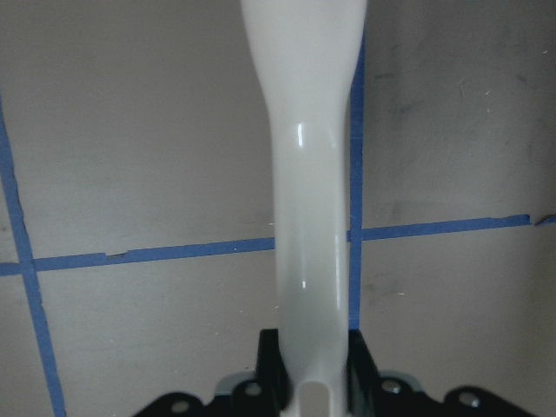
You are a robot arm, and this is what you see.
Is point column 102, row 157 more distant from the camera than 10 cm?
yes

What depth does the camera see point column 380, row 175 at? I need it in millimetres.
Roughly 309 mm from the viewpoint.

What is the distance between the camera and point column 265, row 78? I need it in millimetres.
Around 131 mm.

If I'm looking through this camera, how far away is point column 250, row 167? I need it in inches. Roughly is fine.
I'd estimate 12 in.

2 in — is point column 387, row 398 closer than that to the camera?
no

